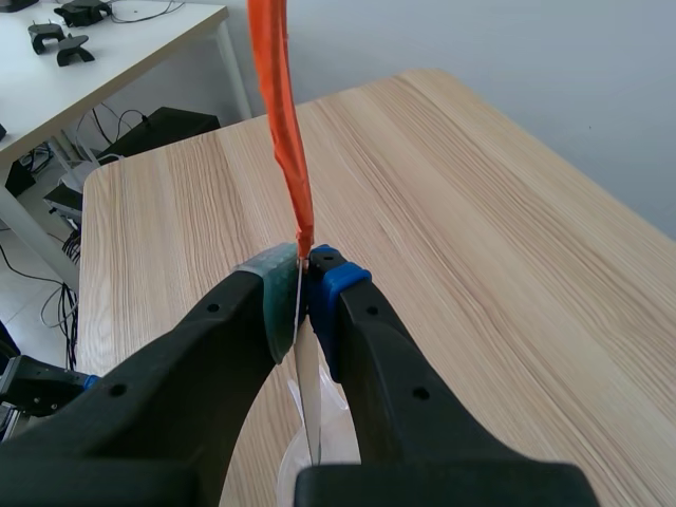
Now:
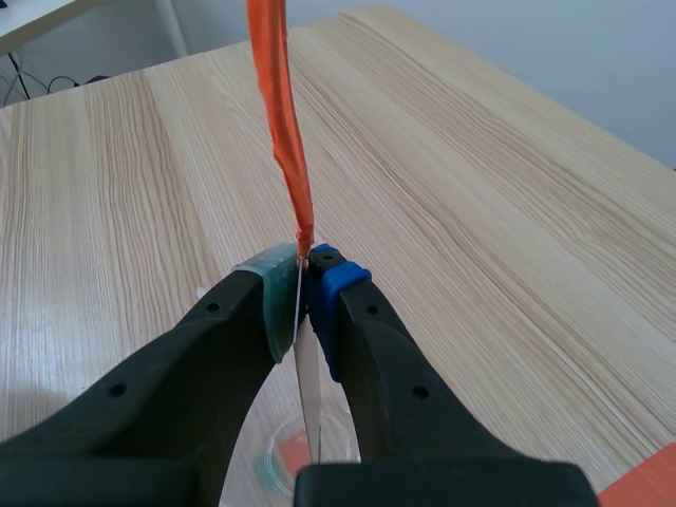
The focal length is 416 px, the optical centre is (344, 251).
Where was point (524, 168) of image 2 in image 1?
[560, 251]
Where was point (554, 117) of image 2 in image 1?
[591, 197]
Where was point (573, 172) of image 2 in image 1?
[605, 258]
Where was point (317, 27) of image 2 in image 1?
[371, 88]
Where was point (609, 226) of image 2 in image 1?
[636, 317]
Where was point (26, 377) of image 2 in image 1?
hidden
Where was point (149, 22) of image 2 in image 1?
[211, 59]
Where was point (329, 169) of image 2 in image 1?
[382, 243]
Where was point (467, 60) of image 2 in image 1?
[511, 129]
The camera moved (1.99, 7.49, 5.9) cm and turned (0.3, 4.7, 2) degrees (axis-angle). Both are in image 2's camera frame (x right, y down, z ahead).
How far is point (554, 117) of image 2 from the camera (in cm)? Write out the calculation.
In image 1: (591, 197)
Lens distortion: small
Corrected for the turn = (591, 197) rotated by (-0.3, -4.7, -2) degrees = (545, 194)
Shift in y = 194 - 117 = 77 px
Pixels from centre = 194 - 251 = -57 px
Depth = (focal length * move down - pixels from centre * move ahead) / shift = (416 * 7.49 - (-57) * 5.9) / 77 = (3115.84 - (-336.3)) / 77 = 3452.14 / 77 = 44.8 cm
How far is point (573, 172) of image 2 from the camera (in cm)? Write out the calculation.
In image 1: (605, 258)
Lens distortion: small
Corrected for the turn = (605, 258) rotated by (-0.3, -4.7, -2) degrees = (560, 252)
Shift in y = 252 - 172 = 80 px
Pixels from centre = 252 - 251 = 1 px
Depth = (focal length * move down - pixels from centre * move ahead) / shift = (416 * 7.49 - 1 * 5.9) / 80 = (3115.84 - 5.9) / 80 = 3109.94 / 80 = 38.9 cm
